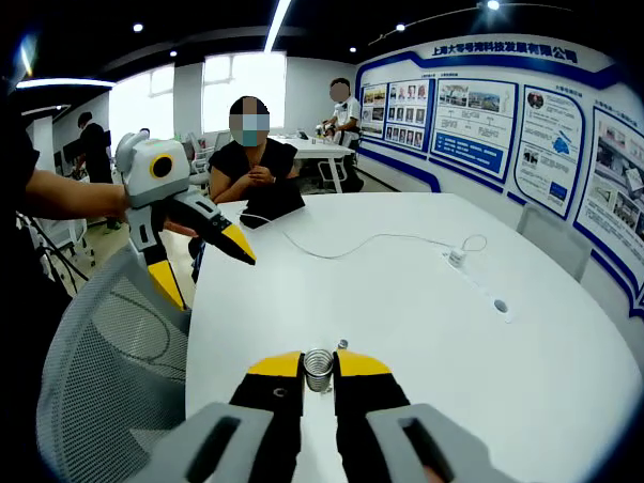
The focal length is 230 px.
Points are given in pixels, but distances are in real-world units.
How much distance lies between the spot at [347, 156] and the spot at [403, 180], point to point? Answer: 1.27 metres
What depth would a depth sensor at the camera report for the spot at [347, 156]? Answer: 2.46 metres
Looking at this photo, what's the depth of the spot at [391, 110]? Answer: 3.16 metres
What's the camera depth reading for the spot at [403, 180]? Answer: 3.26 metres
